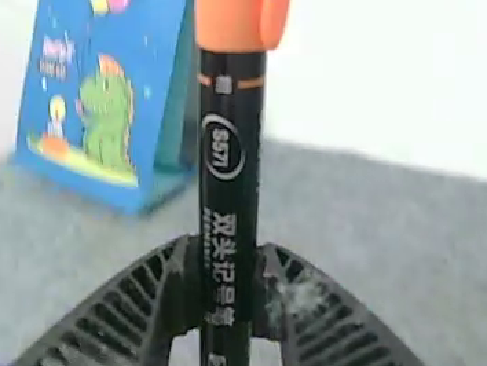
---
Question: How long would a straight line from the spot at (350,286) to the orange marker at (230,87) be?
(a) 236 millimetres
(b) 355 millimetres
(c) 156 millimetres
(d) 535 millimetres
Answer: b

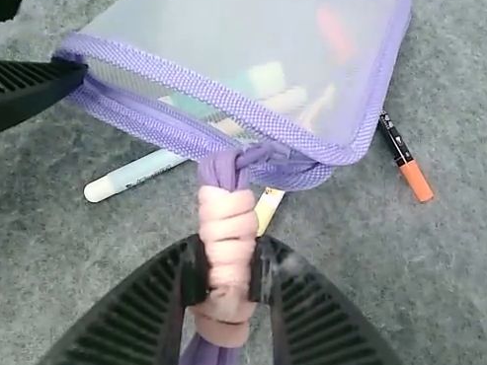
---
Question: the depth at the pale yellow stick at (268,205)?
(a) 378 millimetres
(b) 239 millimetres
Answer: b

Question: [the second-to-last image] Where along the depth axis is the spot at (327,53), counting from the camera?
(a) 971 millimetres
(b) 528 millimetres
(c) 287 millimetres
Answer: b

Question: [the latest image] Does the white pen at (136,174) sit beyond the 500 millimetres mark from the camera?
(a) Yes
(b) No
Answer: b

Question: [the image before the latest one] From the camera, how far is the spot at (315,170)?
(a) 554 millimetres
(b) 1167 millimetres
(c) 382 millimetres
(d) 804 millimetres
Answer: a

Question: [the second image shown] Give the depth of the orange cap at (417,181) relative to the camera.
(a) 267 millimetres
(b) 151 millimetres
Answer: a

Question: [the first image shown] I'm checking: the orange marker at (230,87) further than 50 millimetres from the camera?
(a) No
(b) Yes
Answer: b

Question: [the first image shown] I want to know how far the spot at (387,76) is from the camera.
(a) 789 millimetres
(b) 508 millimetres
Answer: b

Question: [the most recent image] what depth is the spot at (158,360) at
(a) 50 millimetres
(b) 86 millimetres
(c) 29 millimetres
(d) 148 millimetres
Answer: b

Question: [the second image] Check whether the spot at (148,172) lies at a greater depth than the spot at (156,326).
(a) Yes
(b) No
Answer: a

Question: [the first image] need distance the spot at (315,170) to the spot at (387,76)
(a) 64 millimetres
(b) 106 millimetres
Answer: b

